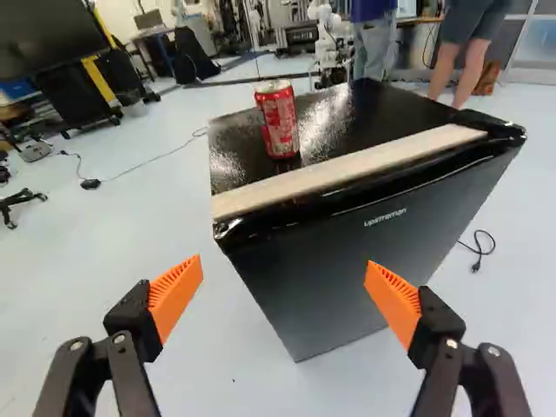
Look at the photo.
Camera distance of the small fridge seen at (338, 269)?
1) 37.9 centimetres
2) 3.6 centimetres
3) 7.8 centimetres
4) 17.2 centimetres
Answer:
1
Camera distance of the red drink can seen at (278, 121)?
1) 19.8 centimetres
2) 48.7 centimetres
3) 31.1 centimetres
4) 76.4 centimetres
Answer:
3
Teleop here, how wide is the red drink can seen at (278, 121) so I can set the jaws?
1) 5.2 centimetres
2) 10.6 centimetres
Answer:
1
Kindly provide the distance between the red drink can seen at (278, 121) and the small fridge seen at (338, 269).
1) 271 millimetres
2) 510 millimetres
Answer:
1
